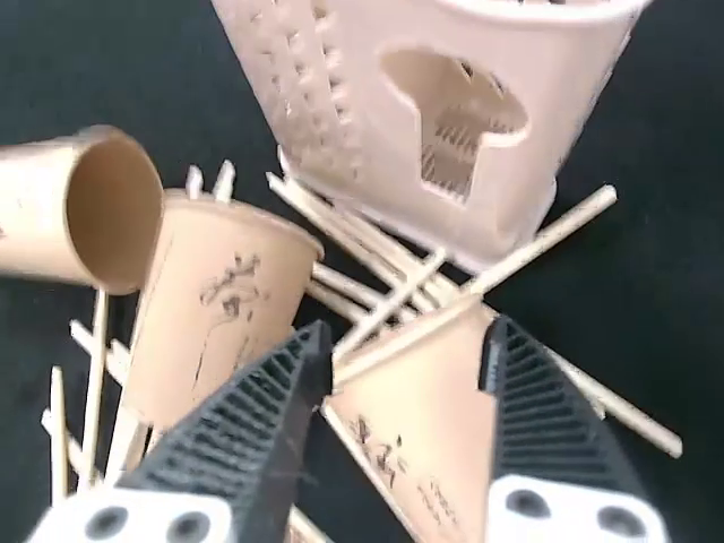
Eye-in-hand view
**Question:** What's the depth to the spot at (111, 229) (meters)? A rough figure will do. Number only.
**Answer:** 0.28

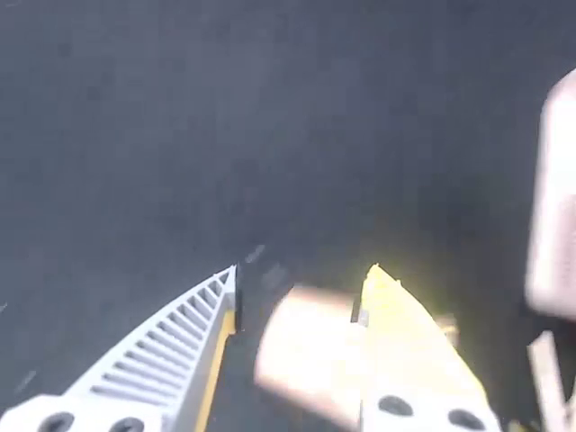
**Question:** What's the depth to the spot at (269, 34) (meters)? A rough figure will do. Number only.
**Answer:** 0.28

